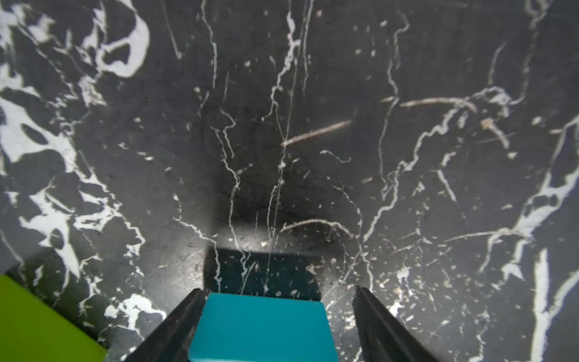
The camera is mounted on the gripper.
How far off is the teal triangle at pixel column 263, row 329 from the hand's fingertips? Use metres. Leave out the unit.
0.016

